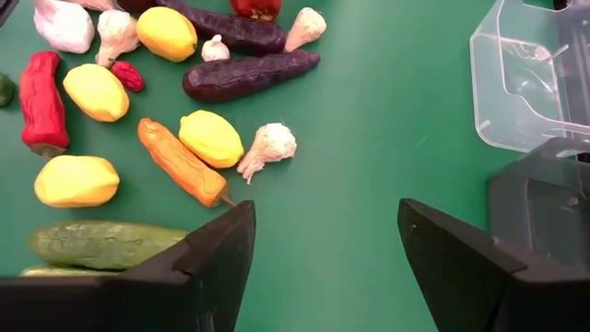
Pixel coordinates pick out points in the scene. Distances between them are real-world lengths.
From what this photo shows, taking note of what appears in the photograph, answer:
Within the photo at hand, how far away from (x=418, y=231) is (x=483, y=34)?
448 millimetres

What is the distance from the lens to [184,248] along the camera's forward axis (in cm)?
7.0

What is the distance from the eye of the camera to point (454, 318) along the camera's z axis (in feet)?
0.238

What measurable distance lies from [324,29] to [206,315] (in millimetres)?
399

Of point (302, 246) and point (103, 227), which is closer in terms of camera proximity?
point (103, 227)

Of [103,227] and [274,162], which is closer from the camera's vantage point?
[103,227]

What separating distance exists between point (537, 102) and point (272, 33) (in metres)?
0.375

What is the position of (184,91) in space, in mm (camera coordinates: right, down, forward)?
(-122, -82, 334)

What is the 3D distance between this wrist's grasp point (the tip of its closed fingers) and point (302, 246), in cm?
21.6

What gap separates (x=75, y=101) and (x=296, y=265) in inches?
11.24

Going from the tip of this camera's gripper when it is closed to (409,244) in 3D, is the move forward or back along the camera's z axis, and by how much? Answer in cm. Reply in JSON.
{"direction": "back", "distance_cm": 1.9}

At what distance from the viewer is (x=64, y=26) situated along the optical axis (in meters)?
0.331

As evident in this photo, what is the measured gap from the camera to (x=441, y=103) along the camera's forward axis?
1.315 feet

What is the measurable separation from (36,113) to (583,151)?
0.568 meters

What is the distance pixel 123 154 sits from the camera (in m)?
0.326

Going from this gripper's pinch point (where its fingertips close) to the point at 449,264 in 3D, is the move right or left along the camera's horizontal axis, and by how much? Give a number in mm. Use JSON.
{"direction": "right", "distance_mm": 27}

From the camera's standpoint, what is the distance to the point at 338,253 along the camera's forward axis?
317 millimetres

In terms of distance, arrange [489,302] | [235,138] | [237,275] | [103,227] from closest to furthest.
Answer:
[489,302] < [237,275] < [103,227] < [235,138]

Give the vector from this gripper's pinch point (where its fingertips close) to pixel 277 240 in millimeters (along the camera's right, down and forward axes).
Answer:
(-27, 60, 205)

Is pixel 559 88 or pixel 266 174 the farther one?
pixel 559 88

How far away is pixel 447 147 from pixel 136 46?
0.404 meters

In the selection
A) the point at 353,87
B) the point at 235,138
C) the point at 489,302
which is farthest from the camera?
the point at 353,87

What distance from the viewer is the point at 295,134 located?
1.178ft

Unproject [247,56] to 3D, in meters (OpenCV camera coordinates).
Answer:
(-0.055, -0.129, 0.353)

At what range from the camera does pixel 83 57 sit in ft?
1.154

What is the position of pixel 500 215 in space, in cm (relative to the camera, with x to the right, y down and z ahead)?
(22.6, 5.5, 32.5)

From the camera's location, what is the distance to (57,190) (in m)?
0.262
